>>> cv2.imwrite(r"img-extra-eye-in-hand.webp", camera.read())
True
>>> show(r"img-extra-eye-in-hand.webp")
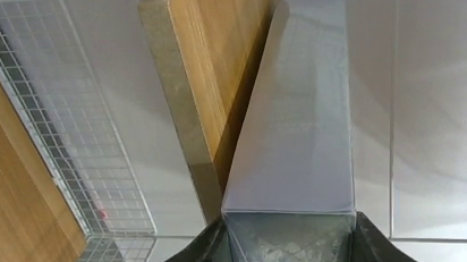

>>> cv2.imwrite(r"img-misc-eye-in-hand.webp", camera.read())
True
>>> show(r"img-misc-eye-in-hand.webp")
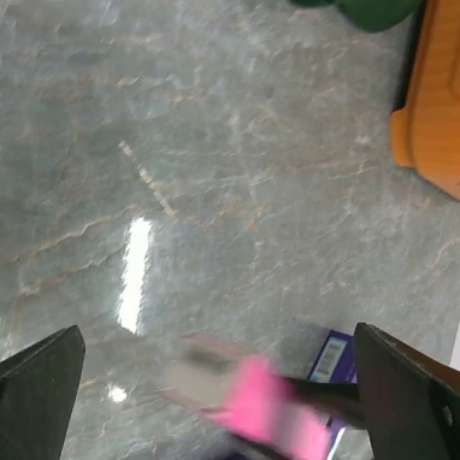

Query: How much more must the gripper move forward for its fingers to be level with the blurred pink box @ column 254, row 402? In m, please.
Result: 0.017 meters
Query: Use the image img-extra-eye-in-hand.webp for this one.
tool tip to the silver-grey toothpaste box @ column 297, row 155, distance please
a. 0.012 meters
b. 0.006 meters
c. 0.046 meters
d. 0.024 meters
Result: d
